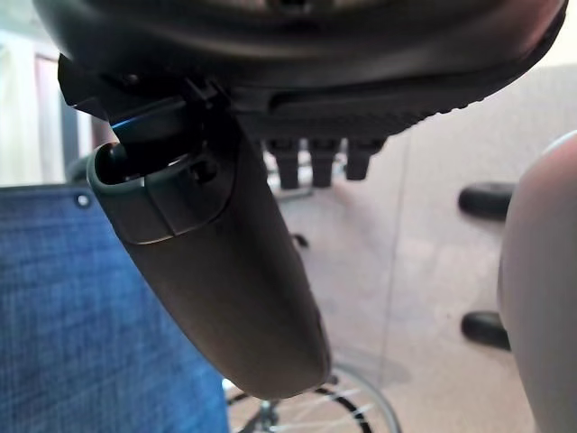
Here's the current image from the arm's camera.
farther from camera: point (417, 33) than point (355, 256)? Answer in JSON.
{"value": false}
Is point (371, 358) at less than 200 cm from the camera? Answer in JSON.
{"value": true}
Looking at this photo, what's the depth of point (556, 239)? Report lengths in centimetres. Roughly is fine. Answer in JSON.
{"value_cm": 12}
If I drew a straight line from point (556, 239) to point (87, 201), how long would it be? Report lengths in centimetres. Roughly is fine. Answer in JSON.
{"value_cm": 39}
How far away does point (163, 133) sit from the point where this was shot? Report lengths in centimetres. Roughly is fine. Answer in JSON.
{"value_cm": 5}
